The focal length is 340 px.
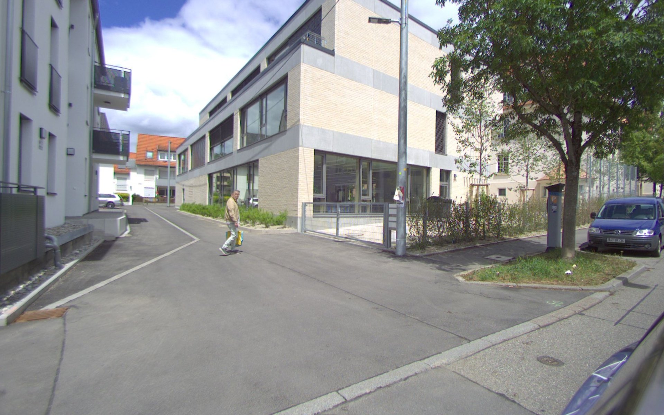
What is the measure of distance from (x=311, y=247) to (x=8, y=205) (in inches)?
273

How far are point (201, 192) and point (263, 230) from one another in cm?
1940

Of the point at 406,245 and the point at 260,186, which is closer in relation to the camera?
the point at 406,245

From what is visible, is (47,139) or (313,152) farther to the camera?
(313,152)

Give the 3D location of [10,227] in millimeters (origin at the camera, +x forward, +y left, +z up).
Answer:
(4526, 4181, -296)

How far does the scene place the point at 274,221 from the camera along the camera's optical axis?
1565 cm

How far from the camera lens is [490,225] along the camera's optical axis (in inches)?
501

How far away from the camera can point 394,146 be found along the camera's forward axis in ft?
62.0

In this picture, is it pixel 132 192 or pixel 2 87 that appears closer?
pixel 2 87

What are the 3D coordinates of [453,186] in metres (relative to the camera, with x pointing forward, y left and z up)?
(22.85, -8.39, 1.11)

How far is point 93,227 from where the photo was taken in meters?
11.8

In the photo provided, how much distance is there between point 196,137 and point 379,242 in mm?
28199

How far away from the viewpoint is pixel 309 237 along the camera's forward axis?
12886 mm

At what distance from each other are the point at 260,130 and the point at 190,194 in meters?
19.6

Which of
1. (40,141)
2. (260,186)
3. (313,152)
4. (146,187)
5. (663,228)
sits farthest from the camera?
(146,187)

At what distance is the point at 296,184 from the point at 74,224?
7962 millimetres

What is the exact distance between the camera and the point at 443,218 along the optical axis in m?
10.2

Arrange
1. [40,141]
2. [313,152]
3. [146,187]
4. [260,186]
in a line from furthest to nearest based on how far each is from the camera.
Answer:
1. [146,187]
2. [260,186]
3. [313,152]
4. [40,141]

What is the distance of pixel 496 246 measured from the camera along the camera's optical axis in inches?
415

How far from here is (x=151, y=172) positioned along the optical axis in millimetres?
53759

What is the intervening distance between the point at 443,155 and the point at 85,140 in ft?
62.6

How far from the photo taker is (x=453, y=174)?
22844 mm

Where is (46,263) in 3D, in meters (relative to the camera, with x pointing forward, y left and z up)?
(6.42, 5.26, -1.08)
